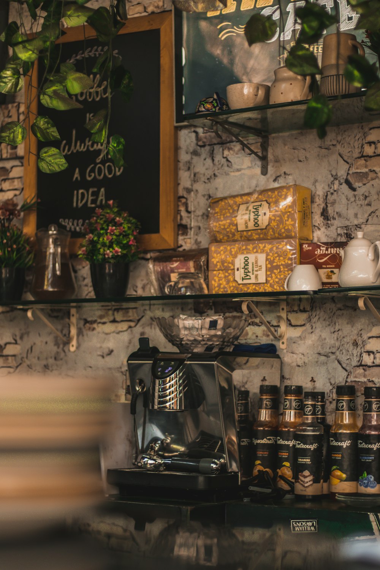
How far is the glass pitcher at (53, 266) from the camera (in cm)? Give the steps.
Opposite edges: (52, 224), (52, 299)
True size ≈ 27.2 cm
Size in pixels = 299 - 224 = 75 px
Focal length ≈ 710 px
Distance = focal length * true size / size in pixels = 710 * 27.2 / 75 = 257.5 cm
